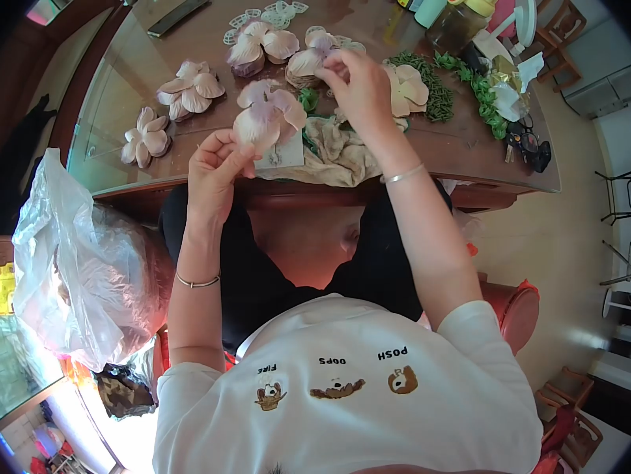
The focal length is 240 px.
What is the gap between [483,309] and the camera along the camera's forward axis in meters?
0.216

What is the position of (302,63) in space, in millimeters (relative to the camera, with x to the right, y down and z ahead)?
(-19, -255, 289)

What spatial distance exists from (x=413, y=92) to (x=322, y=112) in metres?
0.166

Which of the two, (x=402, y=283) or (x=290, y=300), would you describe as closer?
(x=402, y=283)

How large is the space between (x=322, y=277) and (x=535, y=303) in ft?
2.641

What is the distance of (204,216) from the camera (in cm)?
26.1

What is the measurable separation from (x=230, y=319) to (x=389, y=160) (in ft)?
1.295

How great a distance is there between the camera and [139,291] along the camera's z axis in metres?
0.354

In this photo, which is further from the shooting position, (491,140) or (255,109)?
(491,140)

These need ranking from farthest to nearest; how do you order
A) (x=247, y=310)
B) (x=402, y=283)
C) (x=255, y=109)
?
(x=247, y=310) → (x=402, y=283) → (x=255, y=109)

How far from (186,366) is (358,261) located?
360 mm

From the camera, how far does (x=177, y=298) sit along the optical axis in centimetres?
28.9

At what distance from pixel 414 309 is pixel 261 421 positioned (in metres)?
0.279

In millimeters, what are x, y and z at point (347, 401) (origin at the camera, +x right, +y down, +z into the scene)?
(26, 134, 163)

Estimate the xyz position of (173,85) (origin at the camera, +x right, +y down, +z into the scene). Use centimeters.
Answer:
(-22.2, -23.8, 27.6)

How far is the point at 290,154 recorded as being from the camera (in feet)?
1.087

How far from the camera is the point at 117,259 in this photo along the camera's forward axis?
26.8 cm

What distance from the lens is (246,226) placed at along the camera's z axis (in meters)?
0.457

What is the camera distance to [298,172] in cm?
34.6

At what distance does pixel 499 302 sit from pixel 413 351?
0.666m

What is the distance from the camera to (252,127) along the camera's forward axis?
0.771ft

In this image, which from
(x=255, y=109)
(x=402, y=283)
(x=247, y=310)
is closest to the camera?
(x=255, y=109)
